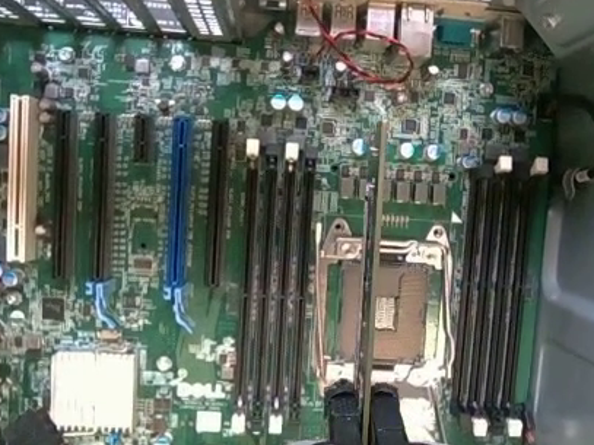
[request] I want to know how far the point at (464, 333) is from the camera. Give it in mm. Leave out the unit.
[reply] 324
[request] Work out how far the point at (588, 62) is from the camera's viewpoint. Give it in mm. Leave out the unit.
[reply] 287
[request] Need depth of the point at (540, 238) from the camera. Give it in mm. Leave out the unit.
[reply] 326
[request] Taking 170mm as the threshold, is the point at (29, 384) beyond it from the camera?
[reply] Yes
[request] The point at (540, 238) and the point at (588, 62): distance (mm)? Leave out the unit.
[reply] 99
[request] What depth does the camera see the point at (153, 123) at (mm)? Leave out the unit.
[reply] 315
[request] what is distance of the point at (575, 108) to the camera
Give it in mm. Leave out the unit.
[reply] 301
